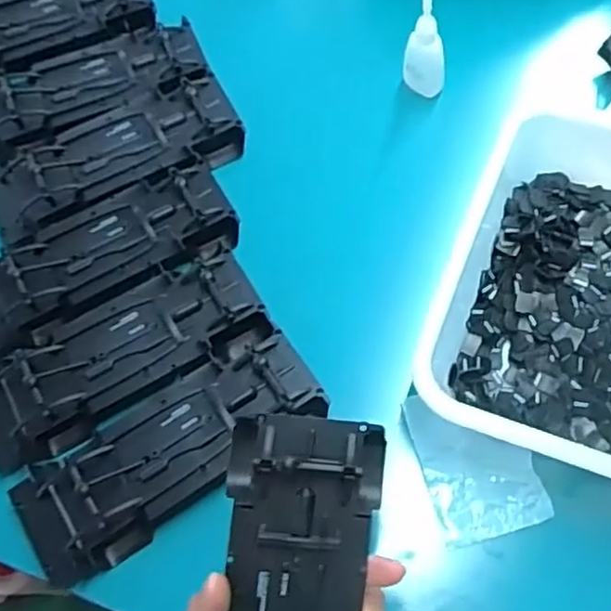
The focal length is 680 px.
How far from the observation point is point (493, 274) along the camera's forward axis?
471 mm

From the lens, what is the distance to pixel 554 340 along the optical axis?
444mm

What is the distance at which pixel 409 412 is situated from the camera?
0.448 meters

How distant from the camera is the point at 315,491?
1.094ft

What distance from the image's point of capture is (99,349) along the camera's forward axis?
471 mm

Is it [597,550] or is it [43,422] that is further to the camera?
[43,422]

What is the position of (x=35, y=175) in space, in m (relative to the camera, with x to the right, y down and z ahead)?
(-0.195, -0.094, 0.539)

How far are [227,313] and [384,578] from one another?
212 mm

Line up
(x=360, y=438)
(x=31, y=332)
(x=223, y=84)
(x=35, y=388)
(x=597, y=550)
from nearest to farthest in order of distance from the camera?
(x=360, y=438), (x=597, y=550), (x=35, y=388), (x=31, y=332), (x=223, y=84)

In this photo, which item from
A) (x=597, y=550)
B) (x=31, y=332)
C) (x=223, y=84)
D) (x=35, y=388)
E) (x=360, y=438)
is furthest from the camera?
(x=223, y=84)

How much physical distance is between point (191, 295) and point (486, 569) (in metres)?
0.263

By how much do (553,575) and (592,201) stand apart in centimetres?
27.1

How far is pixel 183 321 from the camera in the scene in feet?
1.553

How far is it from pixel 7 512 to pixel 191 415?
12.5cm

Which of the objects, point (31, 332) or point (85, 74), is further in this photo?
point (85, 74)

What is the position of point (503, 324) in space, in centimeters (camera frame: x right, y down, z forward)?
(13.7, 1.3, 45.9)

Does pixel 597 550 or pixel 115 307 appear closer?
pixel 597 550

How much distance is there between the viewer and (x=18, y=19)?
617 millimetres

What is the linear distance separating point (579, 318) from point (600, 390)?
5.5cm

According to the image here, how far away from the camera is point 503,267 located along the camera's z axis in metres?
0.472

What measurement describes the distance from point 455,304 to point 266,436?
0.186 metres

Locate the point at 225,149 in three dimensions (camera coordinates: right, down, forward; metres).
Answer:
(-0.060, -0.121, 0.555)

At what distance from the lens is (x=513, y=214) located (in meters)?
0.481
